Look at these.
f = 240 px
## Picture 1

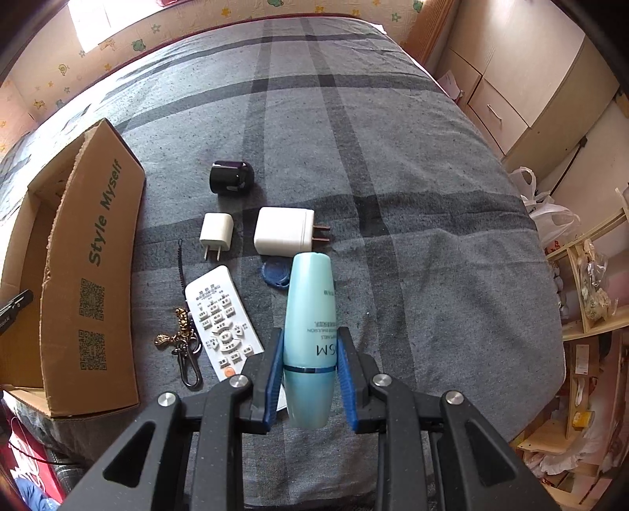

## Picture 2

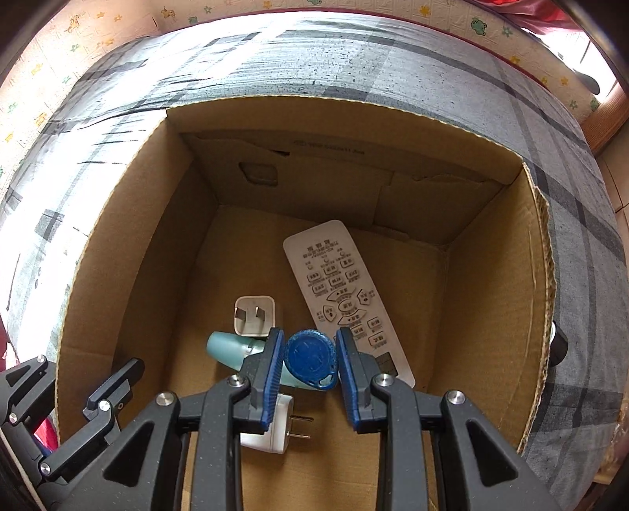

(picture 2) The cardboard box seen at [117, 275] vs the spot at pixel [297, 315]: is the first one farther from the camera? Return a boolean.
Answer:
False
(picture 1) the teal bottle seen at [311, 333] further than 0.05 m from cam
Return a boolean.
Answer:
True
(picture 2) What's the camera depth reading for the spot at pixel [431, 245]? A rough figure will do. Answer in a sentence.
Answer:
The camera sees the spot at pixel [431, 245] at a depth of 0.18 m.
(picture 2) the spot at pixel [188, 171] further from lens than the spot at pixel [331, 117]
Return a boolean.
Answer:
True
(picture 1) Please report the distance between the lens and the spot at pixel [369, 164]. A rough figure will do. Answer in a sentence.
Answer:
The depth of the spot at pixel [369, 164] is 0.25 m.
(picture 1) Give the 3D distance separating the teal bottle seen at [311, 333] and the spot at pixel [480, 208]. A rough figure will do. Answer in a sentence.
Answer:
The actual distance between the teal bottle seen at [311, 333] and the spot at pixel [480, 208] is close to 0.26 m.
